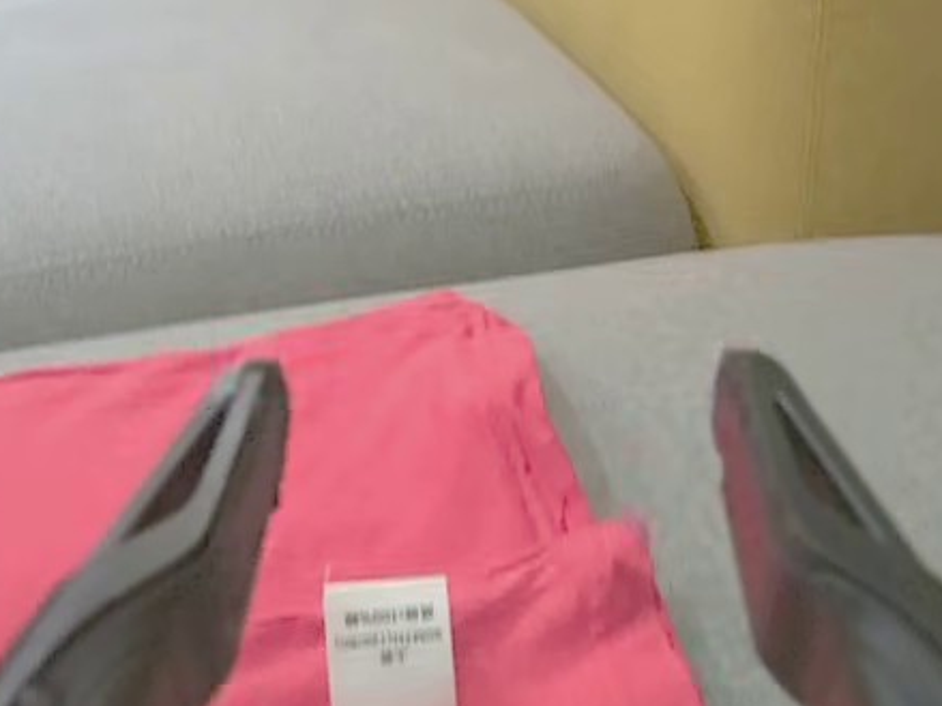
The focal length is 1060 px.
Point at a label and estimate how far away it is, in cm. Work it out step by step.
Pixel: (393, 659)
Opposite edges: (326, 663), (452, 654)
Apparent size = √((452 − 326)² + (663 − 654)²) = 126 px
True size ≈ 2.6 cm
Depth = focal length × true size ÷ apparent size = 1060 × 2.6 ÷ 126 = 21.9 cm
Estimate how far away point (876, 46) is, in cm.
53.5
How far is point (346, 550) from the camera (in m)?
0.274
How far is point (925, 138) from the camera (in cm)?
55.4
